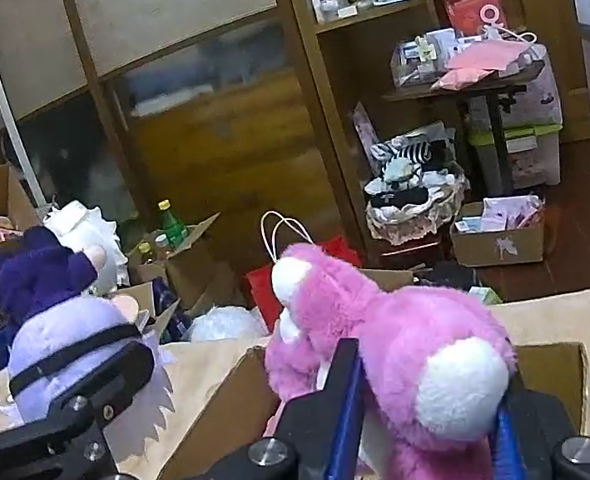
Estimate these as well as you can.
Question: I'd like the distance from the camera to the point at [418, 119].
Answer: 151.6 cm

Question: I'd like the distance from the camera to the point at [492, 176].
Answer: 146.6 cm

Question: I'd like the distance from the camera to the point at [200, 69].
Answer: 148.5 cm

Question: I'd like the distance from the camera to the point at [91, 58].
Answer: 144.1 cm

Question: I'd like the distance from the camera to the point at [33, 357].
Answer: 18.0 cm

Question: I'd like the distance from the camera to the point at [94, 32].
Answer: 139.8 cm

